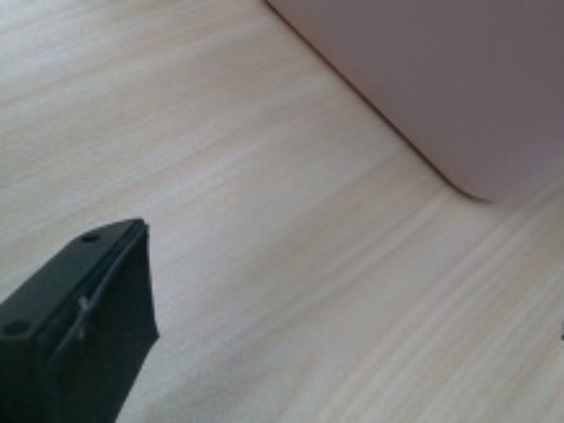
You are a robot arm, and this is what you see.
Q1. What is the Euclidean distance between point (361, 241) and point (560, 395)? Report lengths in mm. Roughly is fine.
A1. 81 millimetres.

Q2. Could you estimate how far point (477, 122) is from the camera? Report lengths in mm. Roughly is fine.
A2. 187 millimetres.

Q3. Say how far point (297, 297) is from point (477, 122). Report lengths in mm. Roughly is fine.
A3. 85 millimetres.

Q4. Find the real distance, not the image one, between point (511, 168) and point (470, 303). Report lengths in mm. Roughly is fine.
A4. 48 millimetres.

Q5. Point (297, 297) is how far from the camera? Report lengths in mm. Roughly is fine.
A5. 172 millimetres.

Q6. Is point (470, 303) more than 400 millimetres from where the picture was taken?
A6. No.

